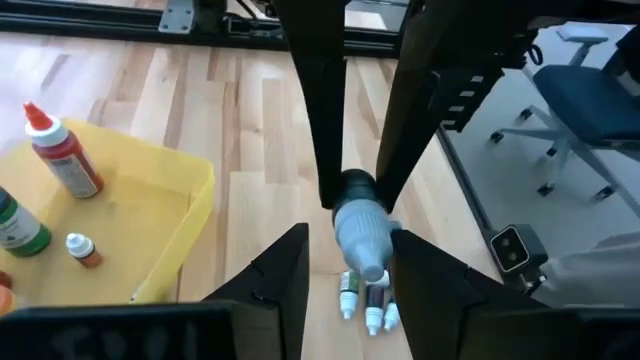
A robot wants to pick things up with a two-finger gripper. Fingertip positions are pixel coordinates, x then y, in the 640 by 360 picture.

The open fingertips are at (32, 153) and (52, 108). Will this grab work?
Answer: Yes

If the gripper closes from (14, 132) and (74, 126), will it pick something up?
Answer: Yes

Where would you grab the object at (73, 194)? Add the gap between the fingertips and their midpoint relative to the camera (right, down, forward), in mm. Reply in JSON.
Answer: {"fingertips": [[31, 158], [59, 105]], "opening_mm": 68, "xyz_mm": [-254, -49, 294]}

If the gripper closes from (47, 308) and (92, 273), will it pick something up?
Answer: No

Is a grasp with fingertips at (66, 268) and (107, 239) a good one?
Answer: Yes

